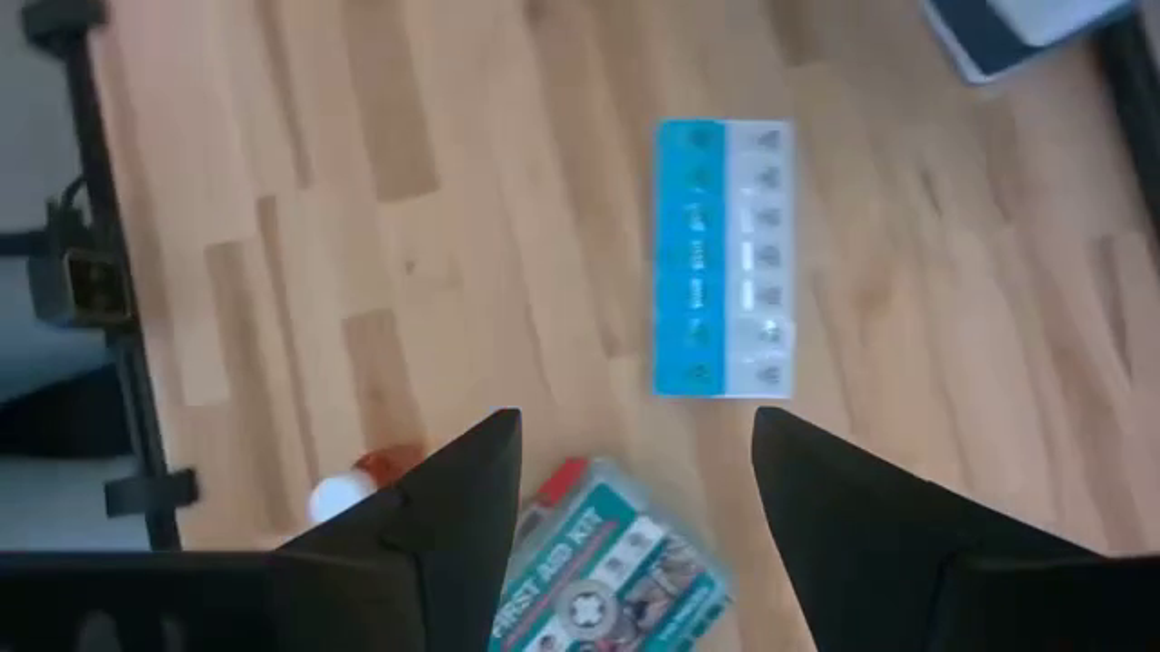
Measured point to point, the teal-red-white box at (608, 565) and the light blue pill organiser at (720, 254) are 8in apart.
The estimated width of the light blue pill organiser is 4in.
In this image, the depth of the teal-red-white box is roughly 14in.
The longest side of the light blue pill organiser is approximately 7in.
